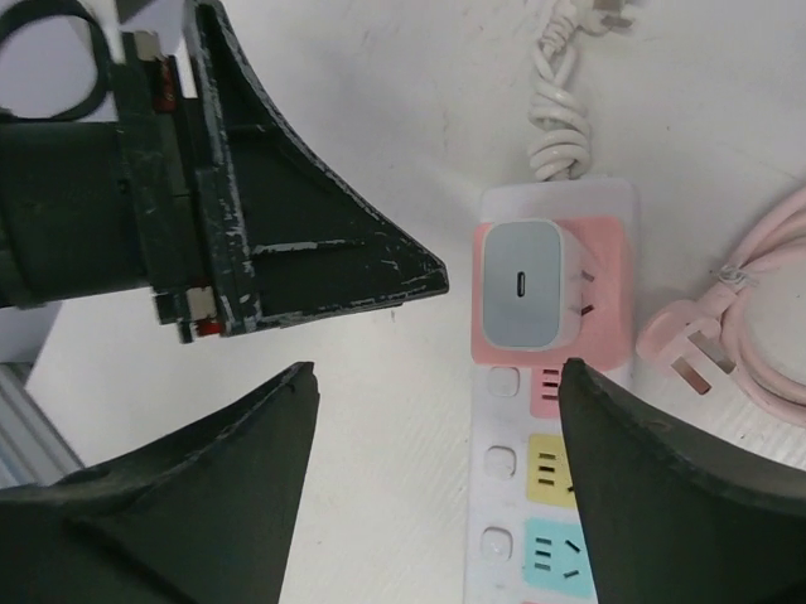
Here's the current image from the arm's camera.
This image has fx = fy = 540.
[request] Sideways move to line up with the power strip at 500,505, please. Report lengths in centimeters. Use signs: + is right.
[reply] 3.2
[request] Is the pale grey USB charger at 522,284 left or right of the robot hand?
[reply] right
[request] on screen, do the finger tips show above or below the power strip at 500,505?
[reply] above
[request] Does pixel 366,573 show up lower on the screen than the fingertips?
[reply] yes
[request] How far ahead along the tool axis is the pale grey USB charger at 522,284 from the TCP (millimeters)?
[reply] 31
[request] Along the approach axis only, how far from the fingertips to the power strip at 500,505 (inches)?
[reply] 0.5
